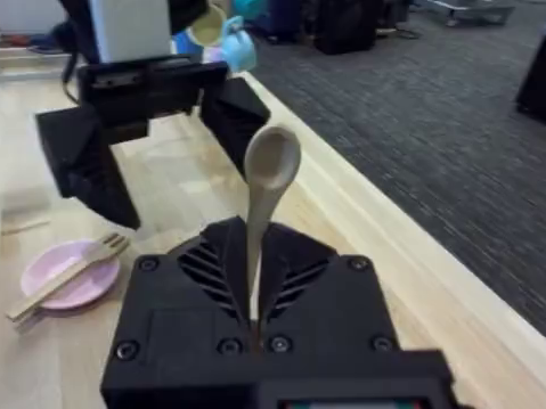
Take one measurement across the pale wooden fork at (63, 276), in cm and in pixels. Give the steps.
True span ≈ 11.0 cm
Opposite edges: (7, 313), (123, 237)
Span in pixels = √((123 − 7)² + (313 − 237)²) = 139 px
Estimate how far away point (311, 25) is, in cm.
406.8
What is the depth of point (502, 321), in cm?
34.6
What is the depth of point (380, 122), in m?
2.699
